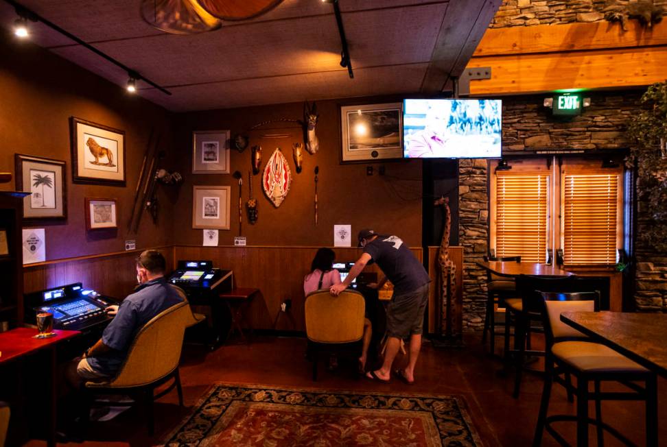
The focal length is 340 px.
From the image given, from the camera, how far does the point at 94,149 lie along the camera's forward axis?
3.73 meters

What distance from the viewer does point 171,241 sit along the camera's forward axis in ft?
17.0

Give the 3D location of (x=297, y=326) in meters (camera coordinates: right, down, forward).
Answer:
(-0.51, 1.48, 4.90)

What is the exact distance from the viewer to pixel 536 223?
532cm

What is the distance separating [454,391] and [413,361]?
449 millimetres

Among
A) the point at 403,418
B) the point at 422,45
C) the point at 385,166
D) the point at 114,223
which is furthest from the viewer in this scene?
the point at 385,166

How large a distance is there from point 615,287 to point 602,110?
273 cm

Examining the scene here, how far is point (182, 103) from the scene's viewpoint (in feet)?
15.8

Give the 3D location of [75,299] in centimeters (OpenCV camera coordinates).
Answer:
(-242, 71, 321)

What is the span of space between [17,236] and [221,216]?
261 centimetres

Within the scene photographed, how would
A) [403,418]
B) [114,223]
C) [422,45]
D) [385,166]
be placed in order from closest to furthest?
[403,418]
[422,45]
[114,223]
[385,166]

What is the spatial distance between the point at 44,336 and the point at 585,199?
22.0 feet

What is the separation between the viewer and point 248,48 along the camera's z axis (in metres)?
3.29

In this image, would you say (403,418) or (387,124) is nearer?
(403,418)

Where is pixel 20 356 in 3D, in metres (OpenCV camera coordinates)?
(-1.88, 0.80, 2.07)

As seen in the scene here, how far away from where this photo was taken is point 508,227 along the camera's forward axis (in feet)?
17.6

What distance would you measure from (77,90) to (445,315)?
496cm

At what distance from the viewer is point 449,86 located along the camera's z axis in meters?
4.53

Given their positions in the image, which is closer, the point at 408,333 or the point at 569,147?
the point at 408,333

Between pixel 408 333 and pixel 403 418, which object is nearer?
pixel 403 418

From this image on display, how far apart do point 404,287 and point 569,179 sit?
374cm

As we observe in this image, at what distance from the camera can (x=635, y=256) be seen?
17.0 ft

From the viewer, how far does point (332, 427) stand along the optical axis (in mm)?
2719
